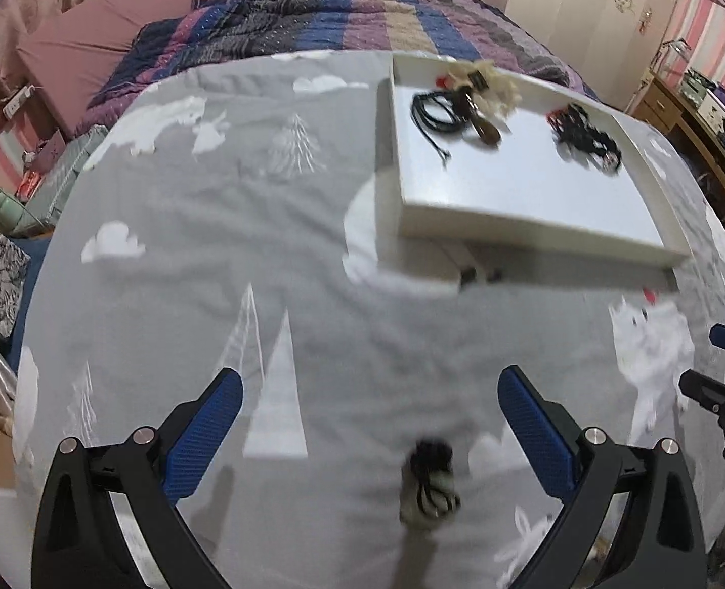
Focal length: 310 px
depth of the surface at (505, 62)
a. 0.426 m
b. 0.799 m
b.
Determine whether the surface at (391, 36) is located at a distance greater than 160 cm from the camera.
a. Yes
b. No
b.
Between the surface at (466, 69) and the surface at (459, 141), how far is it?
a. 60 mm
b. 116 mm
b.
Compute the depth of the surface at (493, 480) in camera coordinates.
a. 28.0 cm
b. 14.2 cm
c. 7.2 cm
b.
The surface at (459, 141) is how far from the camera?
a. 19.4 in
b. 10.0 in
b.
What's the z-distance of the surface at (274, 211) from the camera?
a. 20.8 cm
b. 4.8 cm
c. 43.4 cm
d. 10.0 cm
a.
